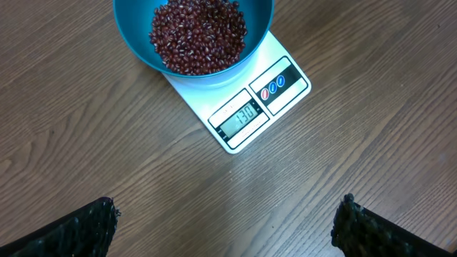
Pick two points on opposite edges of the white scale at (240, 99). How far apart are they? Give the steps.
Actual size ≈ 15.1 cm
Edges: (198, 116), (282, 46)
Size in the image = √((282 − 198)² + (116 − 46)²) = 109 px
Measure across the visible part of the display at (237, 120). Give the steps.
Actual size ≈ 5.0 cm
Edges: (224, 132), (253, 108)
Size in the image = √((253 − 224)² + (132 − 108)²) = 38 px
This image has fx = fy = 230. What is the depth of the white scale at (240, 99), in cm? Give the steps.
Distance from the camera = focal length × actual size ÷ size in the image = 230 × 15.1 ÷ 109 = 31.9 cm
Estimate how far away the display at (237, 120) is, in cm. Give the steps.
Distance from the camera = focal length × actual size ÷ size in the image = 230 × 5.0 ÷ 38 = 30.3 cm
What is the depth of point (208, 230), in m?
0.320
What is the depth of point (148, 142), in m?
0.326
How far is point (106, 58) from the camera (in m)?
0.335
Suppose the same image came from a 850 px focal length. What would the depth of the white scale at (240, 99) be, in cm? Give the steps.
Distance from the camera = focal length × actual size ÷ size in the image = 850 × 15.1 ÷ 109 = 117.8 cm
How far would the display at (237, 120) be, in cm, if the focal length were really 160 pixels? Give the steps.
Distance from the camera = focal length × actual size ÷ size in the image = 160 × 5.0 ÷ 38 = 21.1 cm
